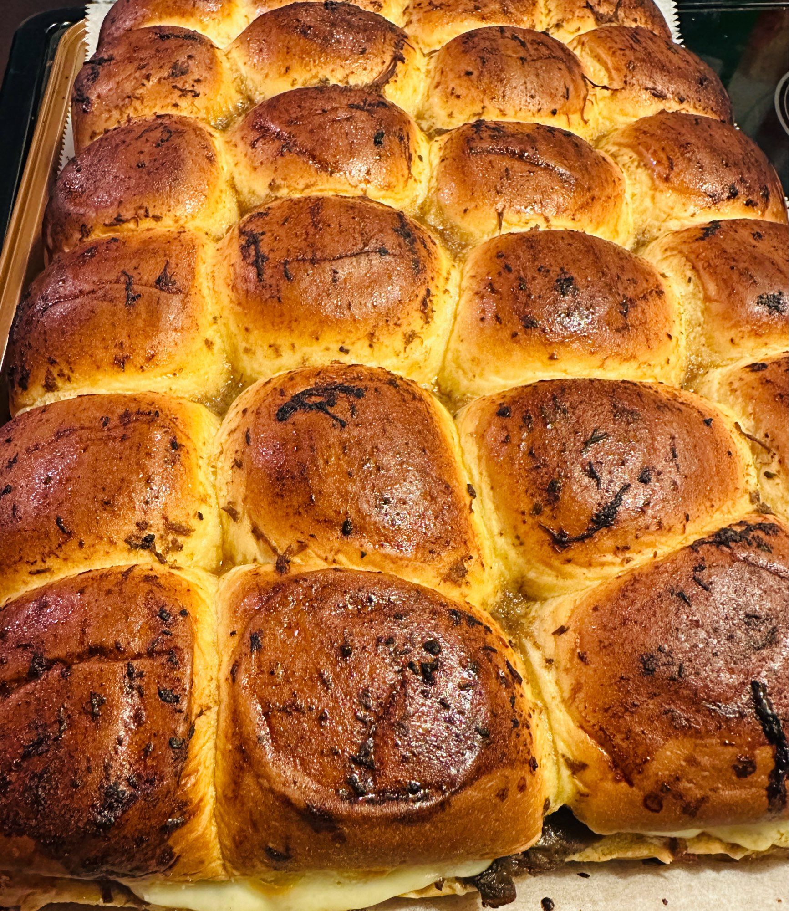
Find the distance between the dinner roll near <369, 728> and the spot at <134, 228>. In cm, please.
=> about 13.3 cm
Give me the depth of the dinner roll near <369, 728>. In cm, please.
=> about 17.3 cm
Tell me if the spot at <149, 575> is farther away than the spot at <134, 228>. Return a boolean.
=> false
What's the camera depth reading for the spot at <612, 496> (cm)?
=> about 19.4 cm
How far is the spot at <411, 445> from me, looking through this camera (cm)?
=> about 19.7 cm
